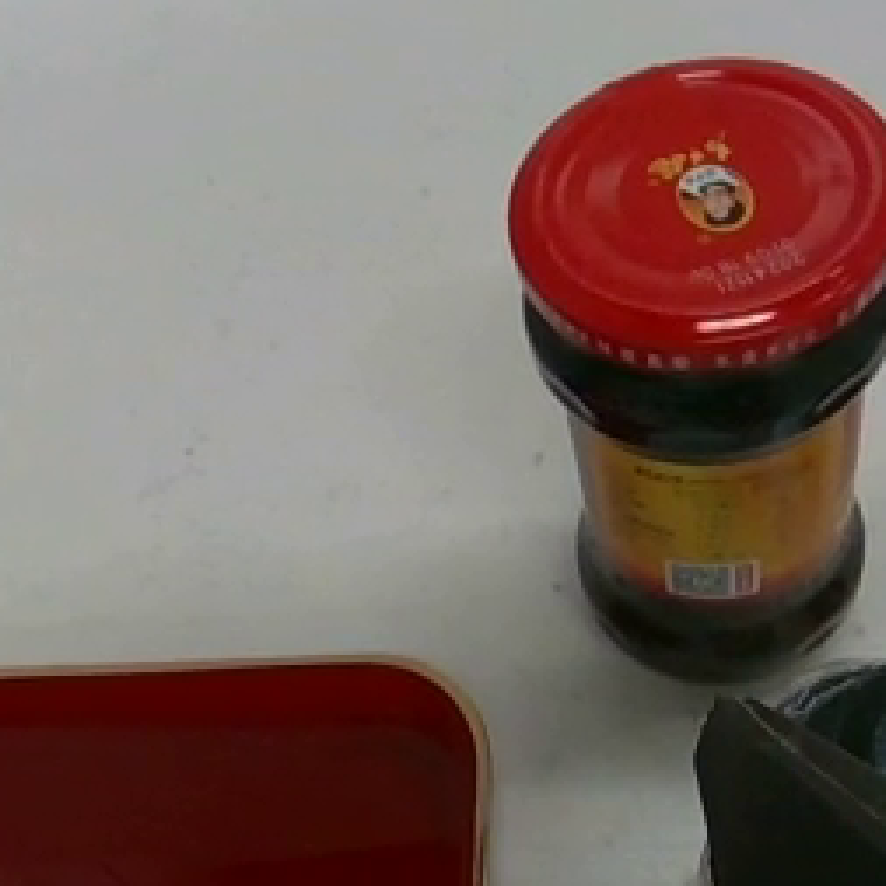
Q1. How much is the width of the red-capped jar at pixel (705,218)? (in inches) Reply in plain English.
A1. The width of the red-capped jar at pixel (705,218) is 2.3 in.

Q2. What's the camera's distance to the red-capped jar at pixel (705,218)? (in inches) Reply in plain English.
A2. The red-capped jar at pixel (705,218) sits 9.0 in from the camera.

